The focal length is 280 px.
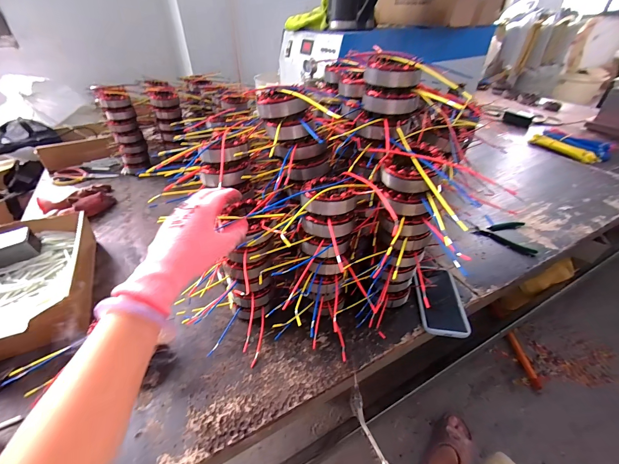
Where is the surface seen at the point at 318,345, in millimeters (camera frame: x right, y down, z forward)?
(16, 203, 510)

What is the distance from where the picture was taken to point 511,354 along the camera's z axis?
102.6 centimetres

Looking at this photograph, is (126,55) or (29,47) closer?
(29,47)

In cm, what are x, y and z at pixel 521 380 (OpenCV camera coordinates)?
(71.0, 49.8, 96.7)

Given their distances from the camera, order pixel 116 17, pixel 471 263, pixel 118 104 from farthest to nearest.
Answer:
pixel 116 17 > pixel 118 104 > pixel 471 263

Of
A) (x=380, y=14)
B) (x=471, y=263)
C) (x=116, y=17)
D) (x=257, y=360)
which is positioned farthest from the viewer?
(x=116, y=17)

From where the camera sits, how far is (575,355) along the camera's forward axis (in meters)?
1.014

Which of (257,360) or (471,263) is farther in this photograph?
(471,263)

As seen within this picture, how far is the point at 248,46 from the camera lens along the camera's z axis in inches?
53.98

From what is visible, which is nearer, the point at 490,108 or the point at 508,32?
the point at 490,108

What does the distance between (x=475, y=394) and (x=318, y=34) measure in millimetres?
1248

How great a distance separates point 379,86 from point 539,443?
1.085 m

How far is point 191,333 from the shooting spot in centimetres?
52.8

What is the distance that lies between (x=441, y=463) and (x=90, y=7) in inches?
95.90

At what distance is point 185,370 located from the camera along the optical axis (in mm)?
469

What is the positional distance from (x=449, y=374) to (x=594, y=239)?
2.085 feet

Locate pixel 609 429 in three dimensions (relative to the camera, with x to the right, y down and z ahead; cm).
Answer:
(87.7, 57.6, 84.9)

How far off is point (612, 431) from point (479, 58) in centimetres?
129.9

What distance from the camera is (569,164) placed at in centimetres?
101.2

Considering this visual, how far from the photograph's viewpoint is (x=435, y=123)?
55.3 cm

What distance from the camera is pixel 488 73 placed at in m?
2.105

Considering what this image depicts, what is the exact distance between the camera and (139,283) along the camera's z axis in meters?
0.246

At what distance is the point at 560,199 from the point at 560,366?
22.59 inches
